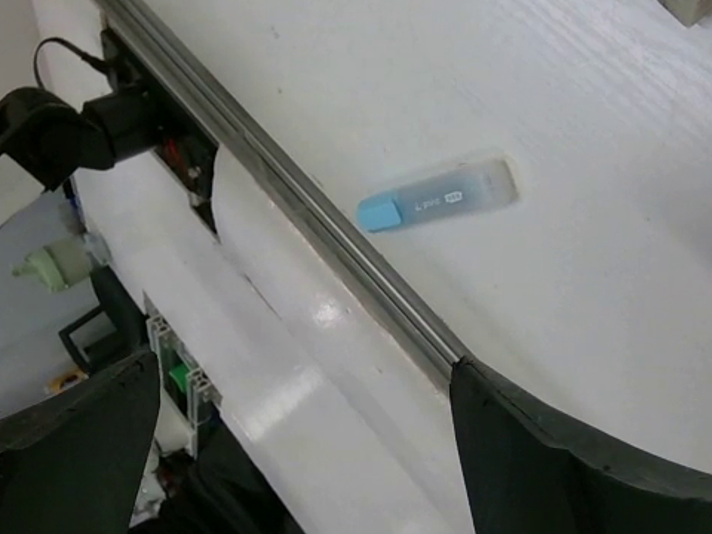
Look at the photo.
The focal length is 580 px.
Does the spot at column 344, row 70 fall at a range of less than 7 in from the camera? no
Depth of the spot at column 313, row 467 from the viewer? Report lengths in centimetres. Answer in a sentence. Looking through the camera, the spot at column 313, row 467 is about 72.9 cm away.
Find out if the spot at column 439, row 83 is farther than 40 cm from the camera no
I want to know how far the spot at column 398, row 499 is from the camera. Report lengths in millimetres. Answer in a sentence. Along the camera's viewing axis, the spot at column 398, row 499 is 573 mm out.
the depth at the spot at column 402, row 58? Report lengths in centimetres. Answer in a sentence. From the viewpoint of this photo, the spot at column 402, row 58 is 31.4 cm away.
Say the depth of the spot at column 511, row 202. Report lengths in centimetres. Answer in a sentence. The estimated depth of the spot at column 511, row 202 from the camera is 30.2 cm.
